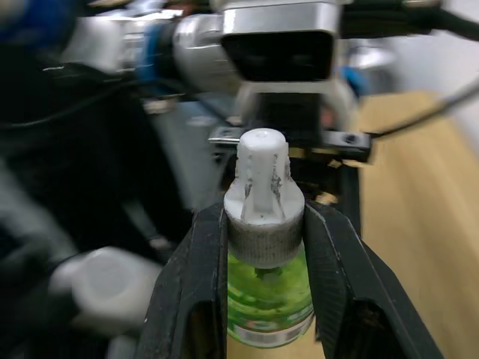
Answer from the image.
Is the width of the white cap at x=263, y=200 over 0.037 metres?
No
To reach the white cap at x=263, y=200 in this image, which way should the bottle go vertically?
up
